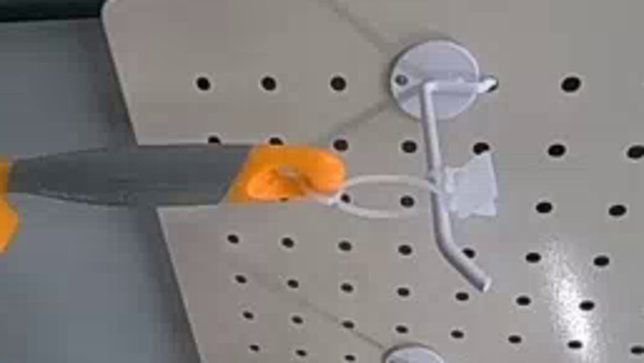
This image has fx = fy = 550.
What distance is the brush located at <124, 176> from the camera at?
15.8 centimetres
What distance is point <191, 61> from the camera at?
22.4 centimetres
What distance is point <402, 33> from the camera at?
20.5 centimetres
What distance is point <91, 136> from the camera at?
28.9 centimetres
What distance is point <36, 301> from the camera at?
38.6 centimetres
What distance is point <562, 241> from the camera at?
25.0 centimetres
